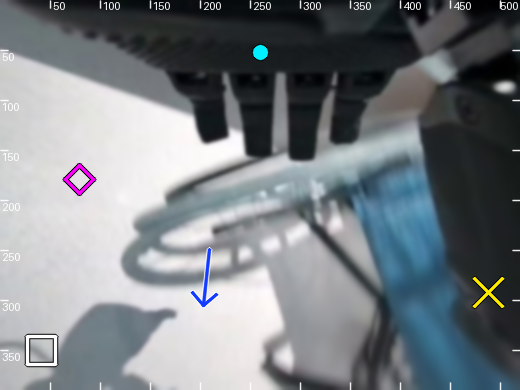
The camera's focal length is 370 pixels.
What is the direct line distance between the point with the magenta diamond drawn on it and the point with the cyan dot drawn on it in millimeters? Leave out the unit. 667
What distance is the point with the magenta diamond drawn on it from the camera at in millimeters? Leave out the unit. 666
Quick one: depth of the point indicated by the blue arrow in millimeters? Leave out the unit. 753
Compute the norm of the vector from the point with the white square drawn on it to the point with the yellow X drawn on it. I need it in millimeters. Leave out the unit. 658
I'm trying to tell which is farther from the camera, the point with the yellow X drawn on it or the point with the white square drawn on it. point with the white square drawn on it
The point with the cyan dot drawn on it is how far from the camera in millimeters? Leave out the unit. 74
